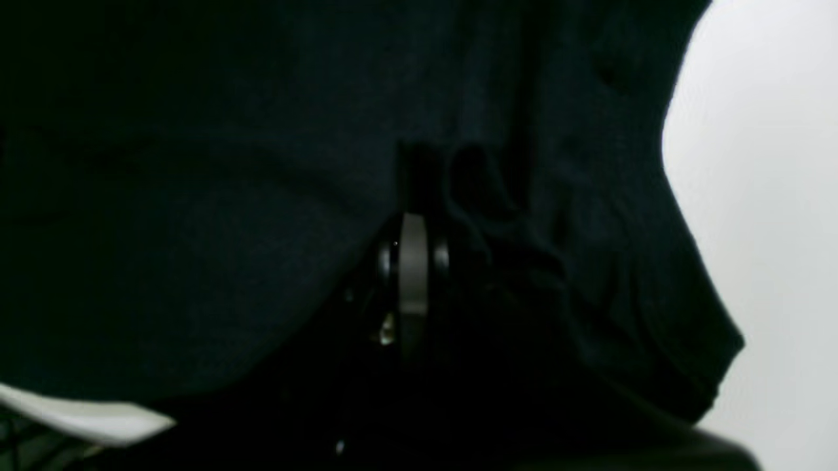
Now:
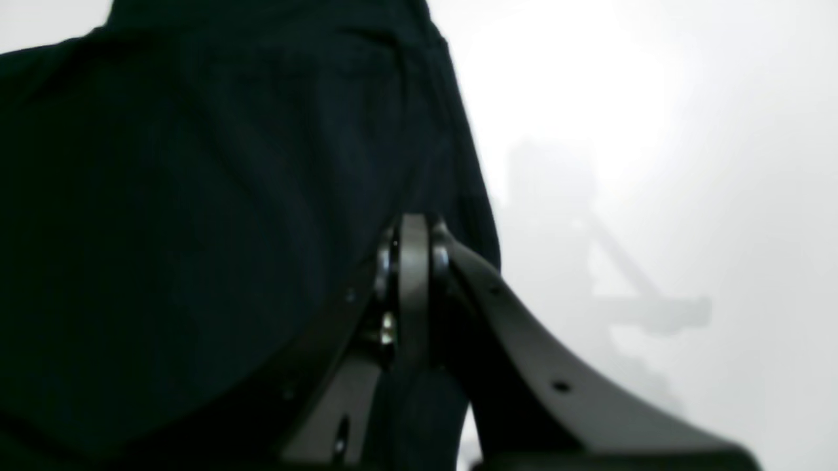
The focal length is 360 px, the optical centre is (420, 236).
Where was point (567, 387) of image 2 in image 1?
on the gripper
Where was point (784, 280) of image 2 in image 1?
out of view
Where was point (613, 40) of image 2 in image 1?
out of view
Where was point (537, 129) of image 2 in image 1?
out of view
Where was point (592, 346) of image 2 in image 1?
out of view
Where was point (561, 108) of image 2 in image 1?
out of view
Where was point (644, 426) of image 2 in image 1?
on the gripper
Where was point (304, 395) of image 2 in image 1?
on the gripper
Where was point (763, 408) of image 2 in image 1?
out of view
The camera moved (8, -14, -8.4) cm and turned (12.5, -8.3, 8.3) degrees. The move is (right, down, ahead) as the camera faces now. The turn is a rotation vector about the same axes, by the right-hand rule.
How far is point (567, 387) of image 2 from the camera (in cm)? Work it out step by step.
Same point in image 1: it moves with the camera, so can't triangulate
Depth by eye ~ 5.7 cm
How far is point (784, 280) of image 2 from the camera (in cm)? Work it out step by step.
Same point in image 1: out of view, so can't triangulate
Depth by eye ~ 17.6 cm
